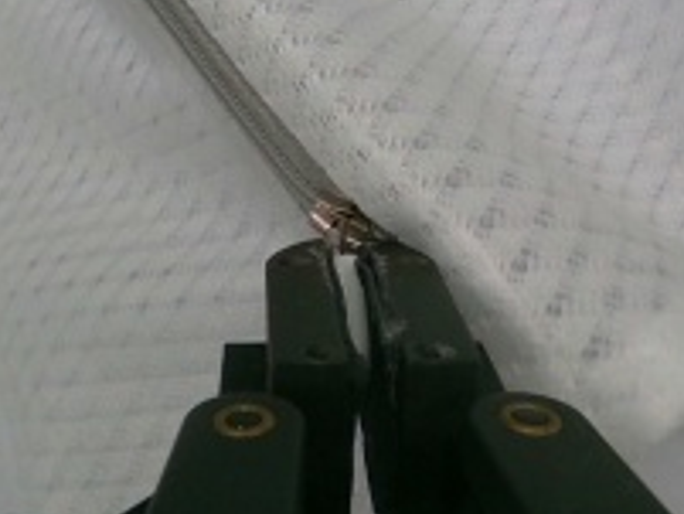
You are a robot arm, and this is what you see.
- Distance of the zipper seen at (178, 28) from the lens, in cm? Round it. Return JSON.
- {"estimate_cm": 14}
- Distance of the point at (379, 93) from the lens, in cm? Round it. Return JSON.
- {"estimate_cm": 11}
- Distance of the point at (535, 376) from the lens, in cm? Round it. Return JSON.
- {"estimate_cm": 10}
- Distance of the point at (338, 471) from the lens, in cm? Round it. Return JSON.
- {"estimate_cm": 8}
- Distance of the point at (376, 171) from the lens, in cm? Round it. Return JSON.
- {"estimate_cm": 10}
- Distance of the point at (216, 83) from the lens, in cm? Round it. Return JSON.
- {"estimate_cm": 14}
